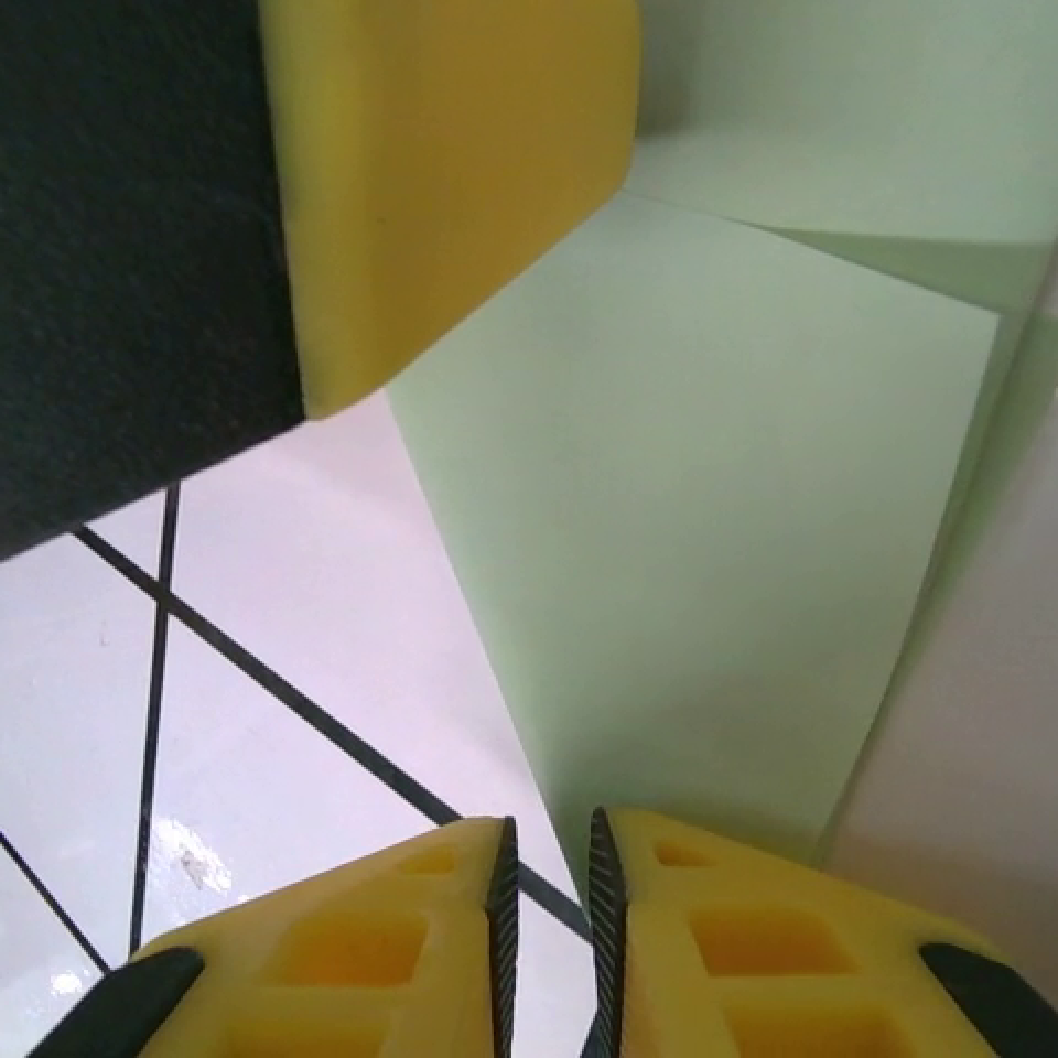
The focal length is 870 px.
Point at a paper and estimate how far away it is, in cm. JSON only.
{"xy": [686, 441], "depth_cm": 8.5}
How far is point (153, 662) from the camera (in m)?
0.158
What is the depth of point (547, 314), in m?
0.094
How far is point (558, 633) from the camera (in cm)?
9.8
